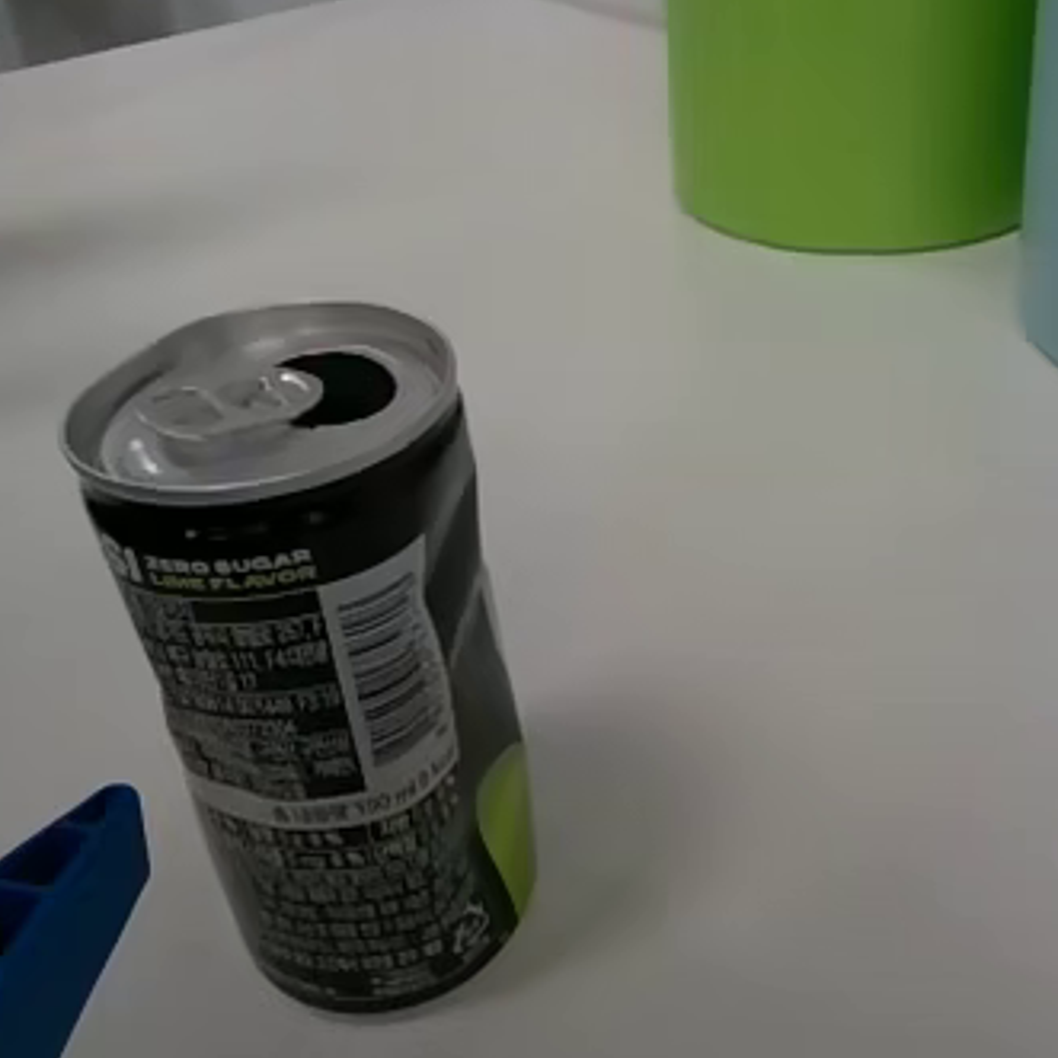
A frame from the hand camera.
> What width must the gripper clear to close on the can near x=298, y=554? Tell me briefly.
Just about 4.9 centimetres.
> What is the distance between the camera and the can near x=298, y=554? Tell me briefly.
15.4 centimetres from the camera.
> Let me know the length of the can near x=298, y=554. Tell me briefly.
Roughly 11.1 centimetres.
